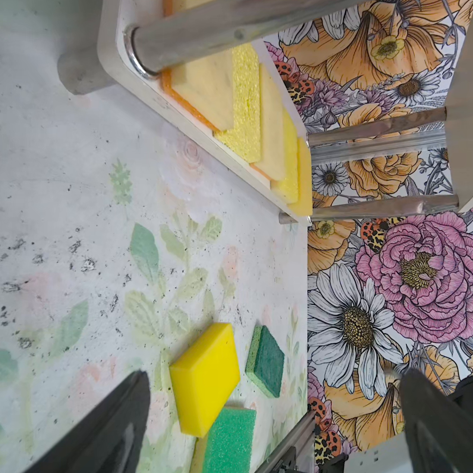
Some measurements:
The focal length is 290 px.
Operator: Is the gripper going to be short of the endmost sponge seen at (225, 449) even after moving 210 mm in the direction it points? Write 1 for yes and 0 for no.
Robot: 0
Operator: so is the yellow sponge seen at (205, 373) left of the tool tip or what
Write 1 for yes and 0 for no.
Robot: 1
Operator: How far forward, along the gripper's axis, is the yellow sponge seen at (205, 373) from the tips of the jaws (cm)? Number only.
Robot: 13.6
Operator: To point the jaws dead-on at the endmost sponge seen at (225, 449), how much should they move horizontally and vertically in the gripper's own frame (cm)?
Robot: left: 6.0 / down: 27.6
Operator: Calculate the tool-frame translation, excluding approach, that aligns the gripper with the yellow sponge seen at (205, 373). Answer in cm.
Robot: left: 7.4 / down: 17.1
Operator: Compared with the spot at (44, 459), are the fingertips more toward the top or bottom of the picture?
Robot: top
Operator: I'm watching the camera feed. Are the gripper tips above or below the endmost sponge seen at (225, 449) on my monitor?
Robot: above
